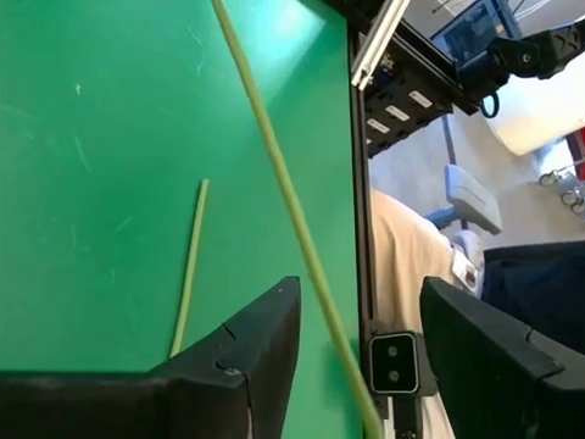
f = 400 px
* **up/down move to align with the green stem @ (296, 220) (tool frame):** 5.5 cm down.
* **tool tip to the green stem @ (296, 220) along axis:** 21.8 cm.
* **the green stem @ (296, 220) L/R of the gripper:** Left.
